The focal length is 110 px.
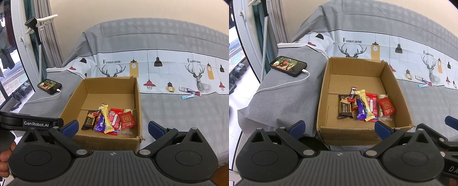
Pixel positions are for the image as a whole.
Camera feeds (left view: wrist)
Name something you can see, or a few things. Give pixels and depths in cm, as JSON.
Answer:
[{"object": "bedspread", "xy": [179, 121], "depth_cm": 41.5}]

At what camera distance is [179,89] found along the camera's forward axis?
0.58 meters

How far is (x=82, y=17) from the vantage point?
2.535 ft

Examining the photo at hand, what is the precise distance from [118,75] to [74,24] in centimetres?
70.8

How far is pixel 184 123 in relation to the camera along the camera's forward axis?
40.0cm

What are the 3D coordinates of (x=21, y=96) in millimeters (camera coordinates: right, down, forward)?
(-2085, 0, 1754)

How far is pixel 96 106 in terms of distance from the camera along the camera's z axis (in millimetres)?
531

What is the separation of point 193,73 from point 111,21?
2.315ft

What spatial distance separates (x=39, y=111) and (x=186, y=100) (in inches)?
28.89

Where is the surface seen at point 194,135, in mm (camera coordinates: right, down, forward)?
(71, 35, 70)

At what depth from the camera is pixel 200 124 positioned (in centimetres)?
36.4

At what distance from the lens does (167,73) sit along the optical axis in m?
0.63

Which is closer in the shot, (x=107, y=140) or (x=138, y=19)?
(x=107, y=140)

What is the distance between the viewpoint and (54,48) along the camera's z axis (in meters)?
0.93

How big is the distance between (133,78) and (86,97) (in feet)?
0.91

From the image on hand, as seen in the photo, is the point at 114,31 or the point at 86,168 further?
the point at 114,31

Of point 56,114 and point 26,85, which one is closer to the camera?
point 56,114

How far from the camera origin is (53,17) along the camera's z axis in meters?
0.55
